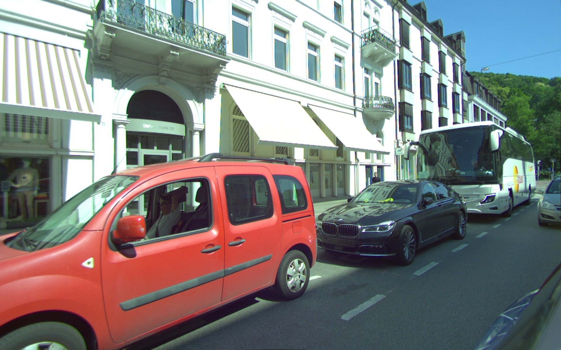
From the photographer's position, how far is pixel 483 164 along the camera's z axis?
1022 centimetres

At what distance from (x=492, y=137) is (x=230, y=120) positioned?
29.7 ft

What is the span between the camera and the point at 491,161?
1015 centimetres

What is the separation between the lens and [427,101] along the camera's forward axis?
25780 millimetres

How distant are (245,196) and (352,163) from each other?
45.0ft

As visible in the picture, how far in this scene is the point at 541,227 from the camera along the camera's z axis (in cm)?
825

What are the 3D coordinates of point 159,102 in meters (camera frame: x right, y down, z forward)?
(-4.27, -2.43, 10.52)

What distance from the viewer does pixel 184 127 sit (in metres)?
10.9

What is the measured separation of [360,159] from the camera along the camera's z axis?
18418mm

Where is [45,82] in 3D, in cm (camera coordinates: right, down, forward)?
(-515, -192, 647)

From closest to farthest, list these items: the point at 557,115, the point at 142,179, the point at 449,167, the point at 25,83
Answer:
the point at 142,179, the point at 25,83, the point at 449,167, the point at 557,115

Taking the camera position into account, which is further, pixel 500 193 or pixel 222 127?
pixel 222 127

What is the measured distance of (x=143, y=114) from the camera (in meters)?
10.1

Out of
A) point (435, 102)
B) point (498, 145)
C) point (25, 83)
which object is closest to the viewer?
point (25, 83)

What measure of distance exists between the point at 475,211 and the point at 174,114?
11.0m

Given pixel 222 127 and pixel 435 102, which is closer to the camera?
pixel 222 127

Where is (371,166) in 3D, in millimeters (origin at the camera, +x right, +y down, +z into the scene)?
(6422, -317, 19665)

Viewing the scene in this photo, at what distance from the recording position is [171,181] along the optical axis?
2746mm

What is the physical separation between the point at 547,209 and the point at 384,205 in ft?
20.4

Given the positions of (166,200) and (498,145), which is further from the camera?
(498,145)

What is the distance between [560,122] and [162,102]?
90.1m

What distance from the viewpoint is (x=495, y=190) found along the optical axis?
9.29m

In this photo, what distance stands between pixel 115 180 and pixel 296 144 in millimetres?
8551
